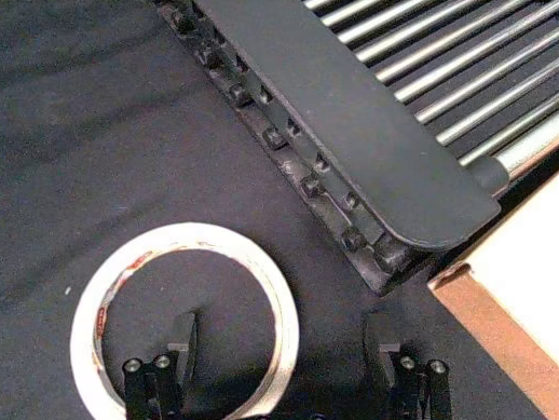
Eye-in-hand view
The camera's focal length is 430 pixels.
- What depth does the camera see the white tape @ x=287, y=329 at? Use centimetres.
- ~17.6 centimetres
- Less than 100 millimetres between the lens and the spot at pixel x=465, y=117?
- No
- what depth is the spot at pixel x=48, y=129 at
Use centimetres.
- ~22.3 centimetres
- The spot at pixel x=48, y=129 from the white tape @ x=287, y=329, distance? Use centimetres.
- ~16.5 centimetres
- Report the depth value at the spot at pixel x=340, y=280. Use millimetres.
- ~195 millimetres
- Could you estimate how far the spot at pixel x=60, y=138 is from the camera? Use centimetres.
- ~22.0 centimetres
